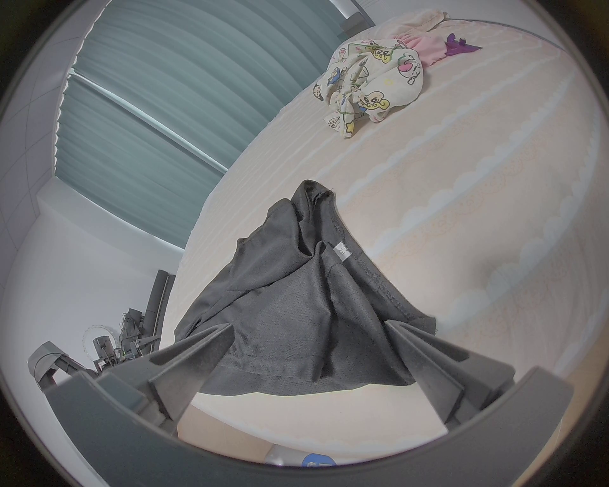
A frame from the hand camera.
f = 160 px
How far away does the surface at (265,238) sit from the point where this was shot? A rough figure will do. About 9in.
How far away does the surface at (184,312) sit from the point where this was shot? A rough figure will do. About 18in.
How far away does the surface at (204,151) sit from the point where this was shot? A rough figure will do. About 52in.
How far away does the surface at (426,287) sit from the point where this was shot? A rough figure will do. About 4in.
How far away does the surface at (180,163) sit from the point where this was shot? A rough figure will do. About 53in.
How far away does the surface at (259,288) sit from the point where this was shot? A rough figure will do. About 8in.
